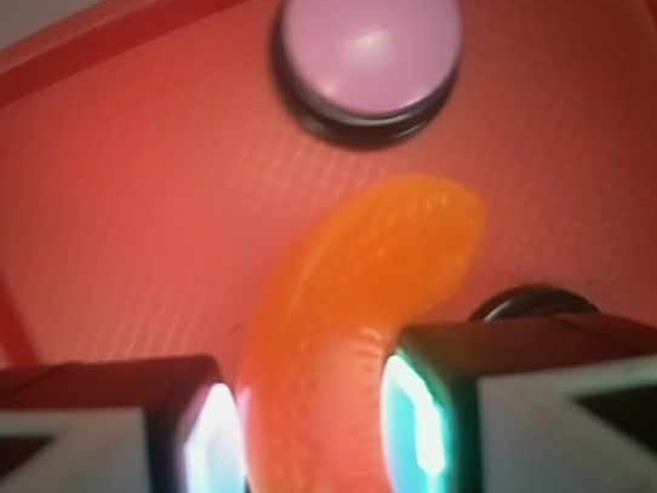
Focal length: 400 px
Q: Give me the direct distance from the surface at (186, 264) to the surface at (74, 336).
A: Approximately 6.5 centimeters.
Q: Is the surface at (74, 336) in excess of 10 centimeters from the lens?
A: Yes.
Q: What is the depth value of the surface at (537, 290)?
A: Approximately 19.4 centimeters.
